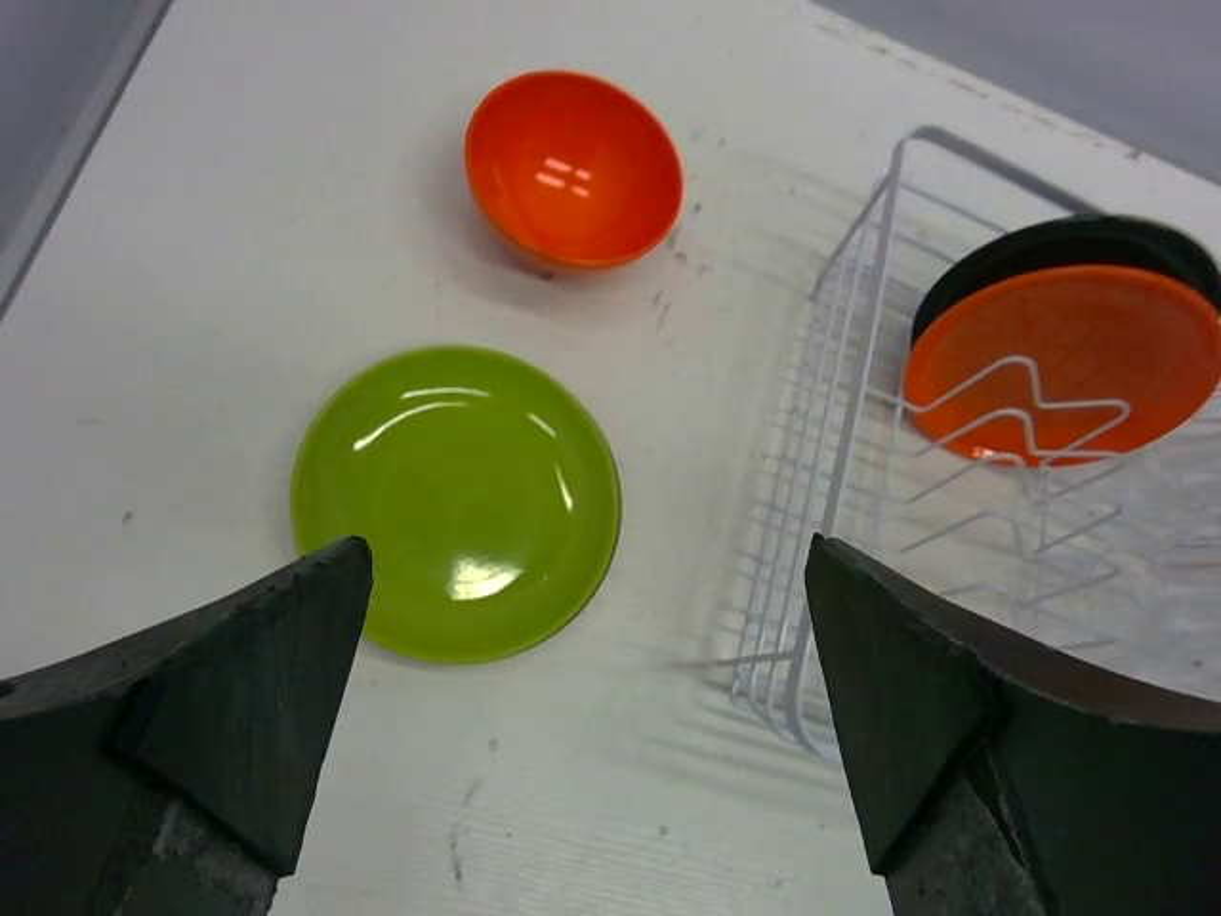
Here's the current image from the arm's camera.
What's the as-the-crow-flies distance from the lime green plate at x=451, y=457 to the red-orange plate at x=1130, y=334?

Around 34.3 cm.

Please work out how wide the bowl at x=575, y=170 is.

Probably around 11.1 cm.

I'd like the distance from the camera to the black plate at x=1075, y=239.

Its depth is about 35.9 cm.

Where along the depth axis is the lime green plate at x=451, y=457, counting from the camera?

Its depth is about 36.5 cm.

